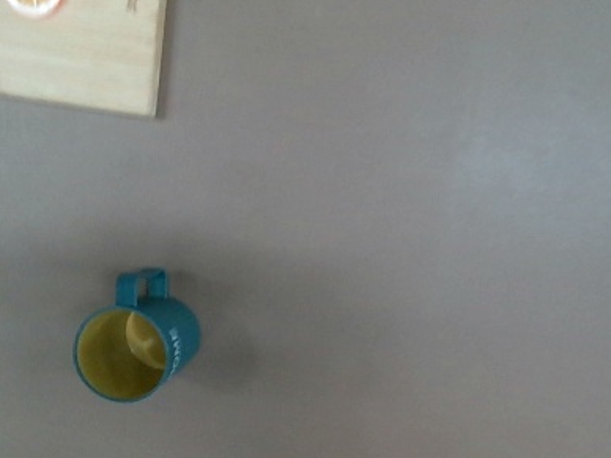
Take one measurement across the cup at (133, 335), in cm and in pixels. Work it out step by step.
Physical size ~ 10.8 cm
Endpoints: (81, 379), (177, 299)
Size in pixels = sqrt((177 - 81)**2 + (379 - 299)**2) = 125 px
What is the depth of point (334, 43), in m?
0.54
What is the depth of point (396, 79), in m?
0.54
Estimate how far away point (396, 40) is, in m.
0.54
